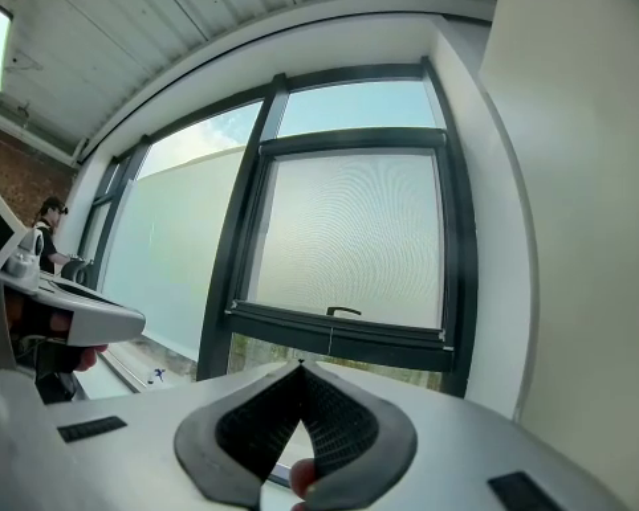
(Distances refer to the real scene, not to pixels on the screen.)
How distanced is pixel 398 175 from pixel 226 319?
0.950m

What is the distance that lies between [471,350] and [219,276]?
929 millimetres

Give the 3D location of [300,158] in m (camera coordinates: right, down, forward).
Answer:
(-0.089, -0.481, 0.935)

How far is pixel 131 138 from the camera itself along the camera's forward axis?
1.421 metres

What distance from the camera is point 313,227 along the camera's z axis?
83.8 cm

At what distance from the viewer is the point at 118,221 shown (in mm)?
1348

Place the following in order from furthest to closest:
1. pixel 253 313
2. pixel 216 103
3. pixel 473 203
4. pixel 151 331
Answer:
pixel 216 103 → pixel 151 331 → pixel 253 313 → pixel 473 203

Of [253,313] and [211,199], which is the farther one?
[211,199]

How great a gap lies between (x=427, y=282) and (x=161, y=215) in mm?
1584

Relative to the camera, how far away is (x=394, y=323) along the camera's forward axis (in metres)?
0.673

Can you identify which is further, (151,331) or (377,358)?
(151,331)

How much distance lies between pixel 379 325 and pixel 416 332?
12.2 cm

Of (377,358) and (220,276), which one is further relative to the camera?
(220,276)

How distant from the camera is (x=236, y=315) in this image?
74.6 cm

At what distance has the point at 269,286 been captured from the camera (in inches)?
32.00

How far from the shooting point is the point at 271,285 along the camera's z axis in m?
0.814

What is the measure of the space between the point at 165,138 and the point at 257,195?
1519 mm

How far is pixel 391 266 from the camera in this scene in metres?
0.726

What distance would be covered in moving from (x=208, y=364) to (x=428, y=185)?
1.164m

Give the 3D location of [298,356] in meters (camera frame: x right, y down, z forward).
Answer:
(-0.076, 0.396, 0.726)

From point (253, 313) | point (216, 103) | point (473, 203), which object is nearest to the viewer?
point (473, 203)

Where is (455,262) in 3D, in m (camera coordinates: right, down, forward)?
(0.443, 0.020, 0.596)

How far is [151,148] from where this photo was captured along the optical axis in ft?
4.887
